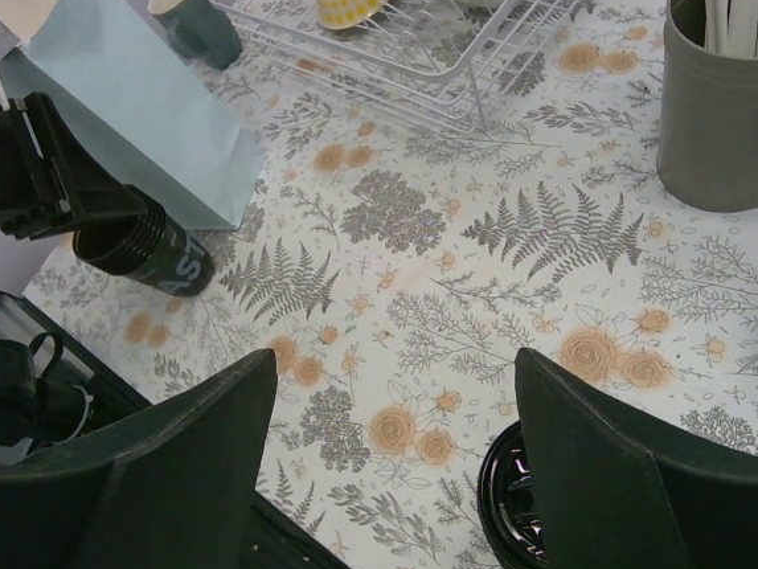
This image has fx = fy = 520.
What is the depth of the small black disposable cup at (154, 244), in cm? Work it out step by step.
True span ~ 7.3 cm
Endpoints: (124, 276), (176, 222)
Span in the image = sqrt((176 - 124)**2 + (276 - 222)**2) = 75 px
Depth = focal length * true span / span in the image = 520 * 7.3 / 75 = 50.6 cm
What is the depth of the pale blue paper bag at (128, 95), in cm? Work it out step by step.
True span ~ 25.9 cm
Endpoints: (43, 25), (249, 195)
Span in the image = sqrt((249 - 43)**2 + (195 - 25)**2) = 267 px
Depth = focal length * true span / span in the image = 520 * 25.9 / 267 = 50.4 cm
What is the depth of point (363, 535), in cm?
41.6
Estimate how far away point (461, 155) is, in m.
0.53
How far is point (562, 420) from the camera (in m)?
0.10
